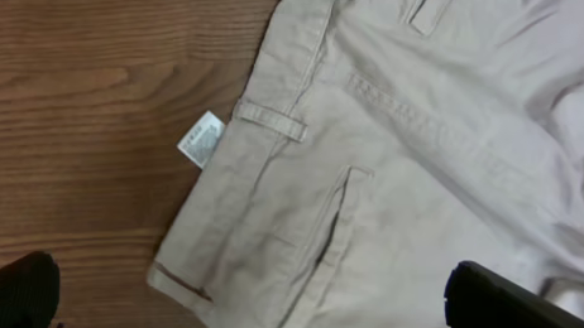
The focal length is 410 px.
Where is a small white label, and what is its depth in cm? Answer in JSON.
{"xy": [196, 144], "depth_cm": 31.2}
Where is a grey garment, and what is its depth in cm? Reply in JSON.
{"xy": [440, 136], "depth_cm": 30.9}
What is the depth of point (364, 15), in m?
0.314
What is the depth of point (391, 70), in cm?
31.3
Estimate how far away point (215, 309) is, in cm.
31.1
